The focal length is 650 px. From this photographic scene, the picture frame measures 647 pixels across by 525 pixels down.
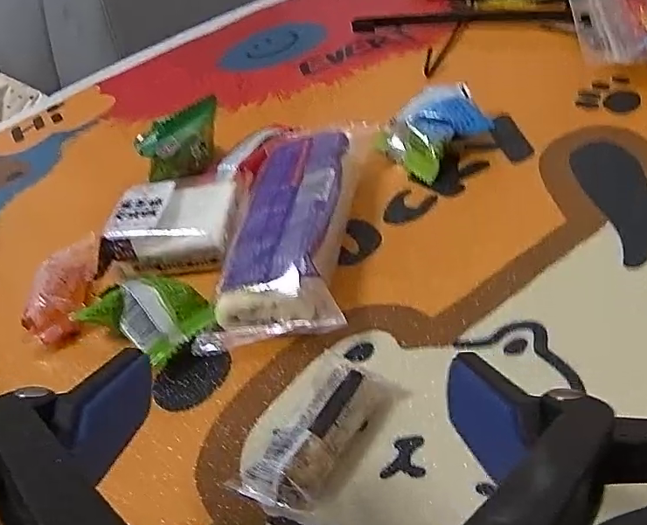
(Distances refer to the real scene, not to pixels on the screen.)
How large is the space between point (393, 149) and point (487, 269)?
3.98 inches

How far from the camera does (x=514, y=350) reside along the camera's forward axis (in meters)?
0.238

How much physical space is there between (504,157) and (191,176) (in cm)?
17.9

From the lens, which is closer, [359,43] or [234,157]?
[234,157]

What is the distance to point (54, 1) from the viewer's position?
96.1 centimetres

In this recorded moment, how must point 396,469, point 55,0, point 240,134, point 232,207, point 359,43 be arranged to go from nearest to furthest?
point 396,469
point 232,207
point 240,134
point 359,43
point 55,0

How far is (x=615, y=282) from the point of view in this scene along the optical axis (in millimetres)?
249

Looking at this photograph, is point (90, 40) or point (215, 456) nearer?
point (215, 456)

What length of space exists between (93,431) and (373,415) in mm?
145

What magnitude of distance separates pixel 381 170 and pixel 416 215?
4.6 centimetres

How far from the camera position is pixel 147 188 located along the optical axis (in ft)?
1.107

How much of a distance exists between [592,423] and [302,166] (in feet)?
0.796

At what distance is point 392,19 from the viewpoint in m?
0.481

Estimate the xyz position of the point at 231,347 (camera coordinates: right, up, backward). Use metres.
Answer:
(-0.039, -0.036, -0.273)

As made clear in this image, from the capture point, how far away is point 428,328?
257 mm

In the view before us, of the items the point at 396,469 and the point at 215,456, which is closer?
the point at 396,469

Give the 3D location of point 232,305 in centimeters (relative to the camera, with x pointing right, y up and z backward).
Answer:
(-3.7, -1.8, -26.6)

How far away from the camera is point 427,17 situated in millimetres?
471

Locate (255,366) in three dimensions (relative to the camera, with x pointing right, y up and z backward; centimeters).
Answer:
(-2.7, -4.2, -26.3)

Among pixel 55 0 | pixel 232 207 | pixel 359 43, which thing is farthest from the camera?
pixel 55 0

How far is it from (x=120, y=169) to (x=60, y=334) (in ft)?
0.527

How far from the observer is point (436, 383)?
236 millimetres

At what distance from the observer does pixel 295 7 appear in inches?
23.23
